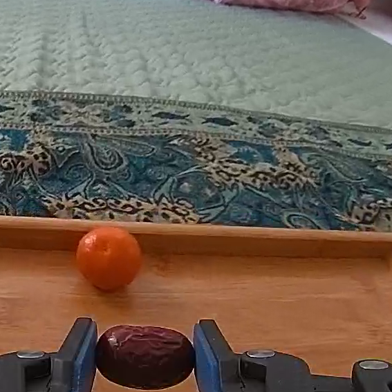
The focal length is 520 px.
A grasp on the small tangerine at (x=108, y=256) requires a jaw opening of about 3.6 centimeters.
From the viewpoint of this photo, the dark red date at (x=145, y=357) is 12.9 centimeters away.
